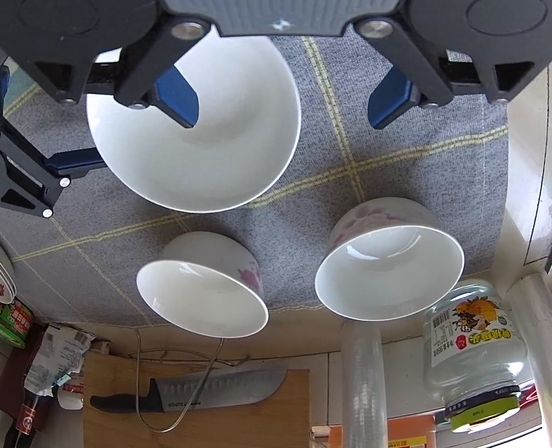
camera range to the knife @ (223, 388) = 34.0 centimeters.
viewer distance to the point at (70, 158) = 17.2 centimeters.
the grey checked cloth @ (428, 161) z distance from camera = 20.3 centimeters.
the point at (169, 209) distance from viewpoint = 25.8 centimeters.
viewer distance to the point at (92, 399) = 35.7 centimeters.
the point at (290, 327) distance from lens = 37.2 centimeters.
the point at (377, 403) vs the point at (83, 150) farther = The point at (377, 403).
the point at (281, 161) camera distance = 15.6 centimeters.
